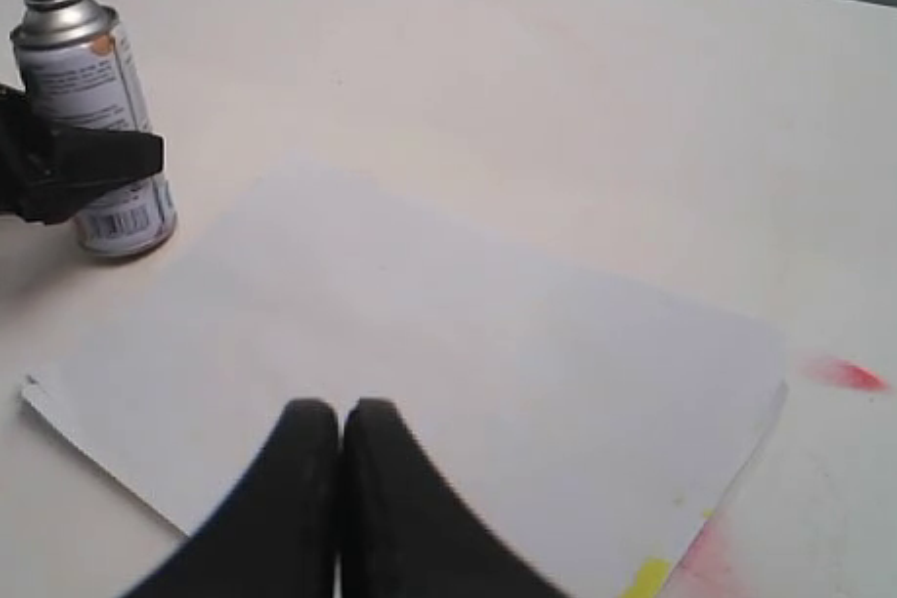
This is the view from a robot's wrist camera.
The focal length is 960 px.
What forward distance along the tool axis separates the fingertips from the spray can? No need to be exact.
388 millimeters
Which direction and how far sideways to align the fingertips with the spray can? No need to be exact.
Left: 125 millimeters
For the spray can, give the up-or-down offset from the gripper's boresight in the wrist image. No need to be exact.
Up: 5 millimeters
